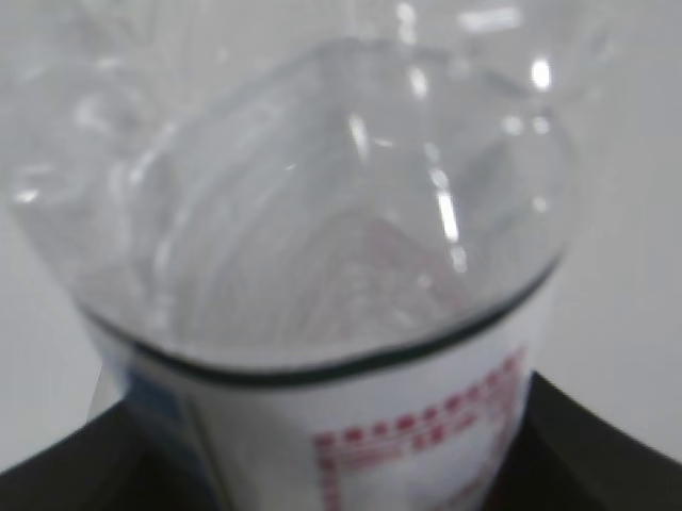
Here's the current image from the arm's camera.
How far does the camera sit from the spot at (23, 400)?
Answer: 14.7 in
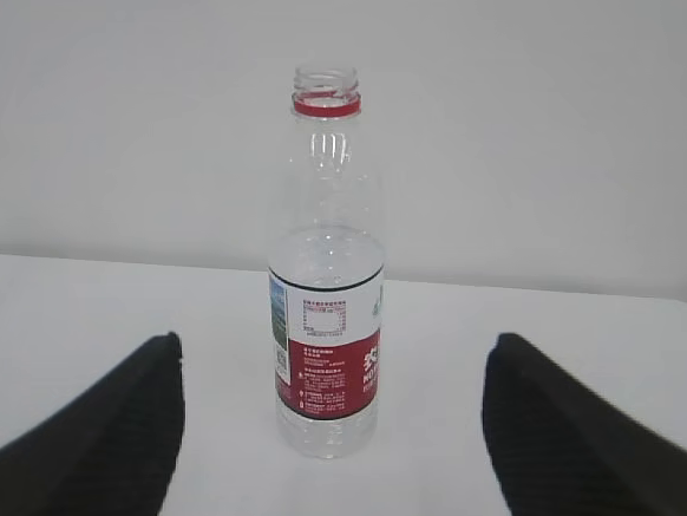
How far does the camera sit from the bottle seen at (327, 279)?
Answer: 11.1 in
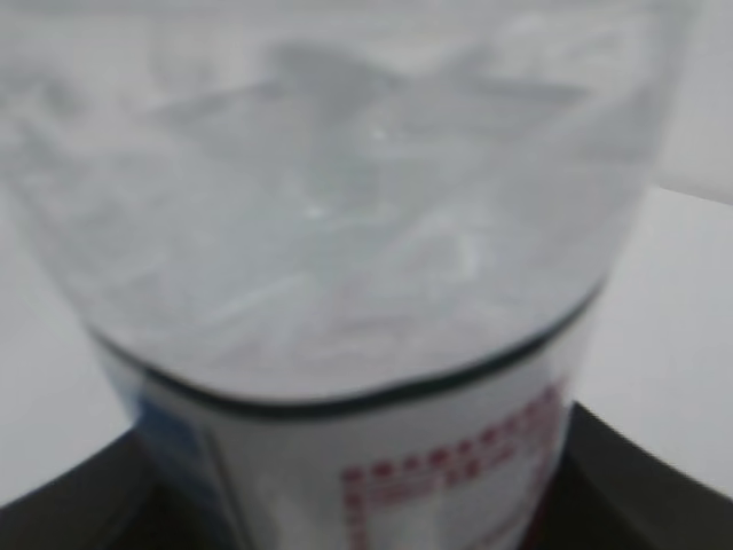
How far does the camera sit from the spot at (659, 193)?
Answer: 16.8 in
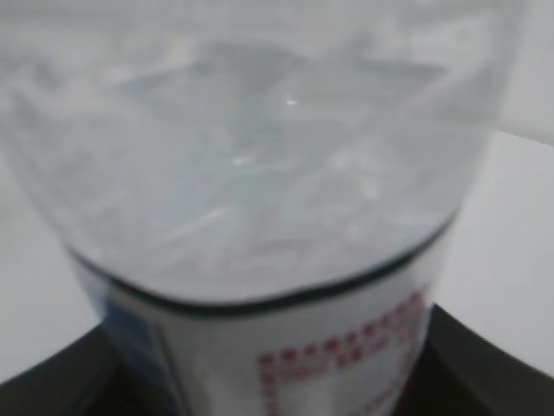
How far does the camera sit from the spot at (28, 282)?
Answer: 10.3 in
